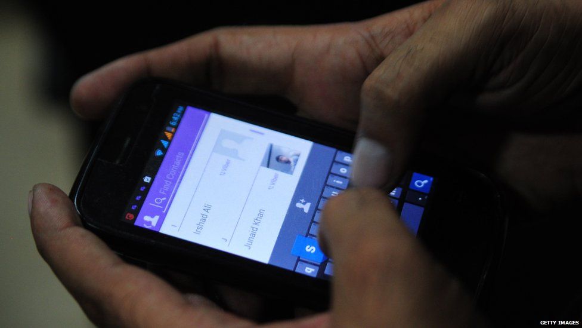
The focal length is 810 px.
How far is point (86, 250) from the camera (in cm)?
20.6
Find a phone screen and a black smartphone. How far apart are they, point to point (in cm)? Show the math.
Phone screen: at (250, 190), depth: about 22.4 cm
Black smartphone: at (259, 195), depth: about 22.3 cm
Gap in the image plane: about 0.3 cm
Depth gap = 22.4 - 22.3 = 0.1 cm
Total distance = sqrt(gap in the image plane^2 + depth gap^2) = sqrt(0.3^2 + 0.1^2) = 0.3 cm
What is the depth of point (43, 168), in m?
0.32
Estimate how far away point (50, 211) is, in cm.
21.2
